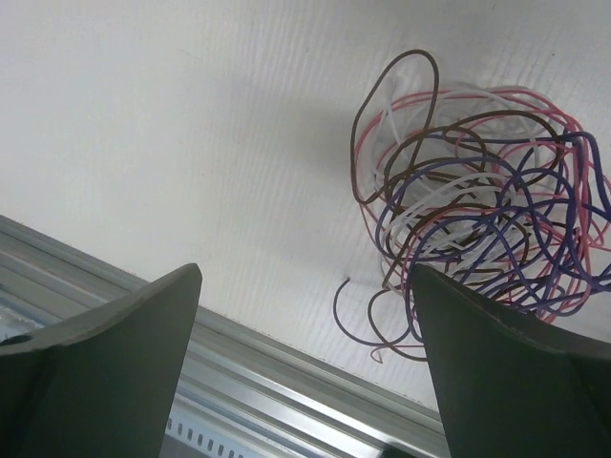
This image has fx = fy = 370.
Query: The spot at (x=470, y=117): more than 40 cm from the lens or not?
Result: No
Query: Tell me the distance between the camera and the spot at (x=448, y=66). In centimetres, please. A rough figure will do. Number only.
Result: 19
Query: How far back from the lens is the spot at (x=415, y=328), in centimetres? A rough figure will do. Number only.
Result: 25
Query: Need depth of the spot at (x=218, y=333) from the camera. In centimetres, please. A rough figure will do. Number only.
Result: 30
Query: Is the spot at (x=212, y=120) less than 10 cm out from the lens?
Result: No
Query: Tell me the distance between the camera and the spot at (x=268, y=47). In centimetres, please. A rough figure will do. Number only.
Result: 21
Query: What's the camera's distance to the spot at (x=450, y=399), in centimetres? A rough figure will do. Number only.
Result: 11
